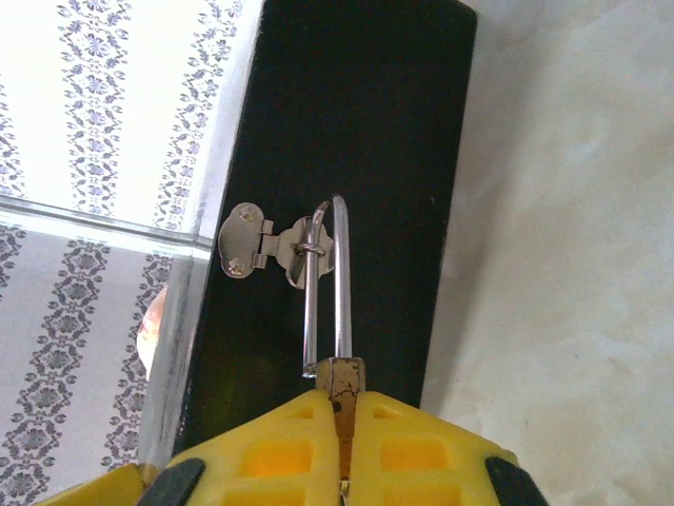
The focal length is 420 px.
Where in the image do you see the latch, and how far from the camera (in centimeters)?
(276,251), 13.1 centimeters

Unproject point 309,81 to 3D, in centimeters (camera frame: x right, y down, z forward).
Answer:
(-1.0, -6.1, 14.3)

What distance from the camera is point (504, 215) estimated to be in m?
0.137

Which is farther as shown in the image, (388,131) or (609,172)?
(388,131)

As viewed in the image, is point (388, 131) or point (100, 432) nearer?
point (388, 131)

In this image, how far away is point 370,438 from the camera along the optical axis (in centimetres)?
7.0

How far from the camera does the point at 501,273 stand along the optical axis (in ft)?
0.439

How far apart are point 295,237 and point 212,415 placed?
5.8 centimetres

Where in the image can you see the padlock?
(347,374)

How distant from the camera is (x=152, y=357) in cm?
39.5

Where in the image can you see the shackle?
(339, 274)

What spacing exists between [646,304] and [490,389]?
0.052 m

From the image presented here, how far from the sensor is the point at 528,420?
0.115m

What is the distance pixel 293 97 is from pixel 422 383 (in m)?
0.114

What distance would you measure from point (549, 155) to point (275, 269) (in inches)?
3.60

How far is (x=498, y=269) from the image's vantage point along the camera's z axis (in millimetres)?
136

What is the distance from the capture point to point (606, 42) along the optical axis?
116 mm

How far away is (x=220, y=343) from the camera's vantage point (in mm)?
122

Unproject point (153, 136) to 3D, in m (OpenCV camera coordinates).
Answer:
(-0.267, -0.175, 0.597)

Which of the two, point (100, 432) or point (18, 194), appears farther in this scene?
point (18, 194)
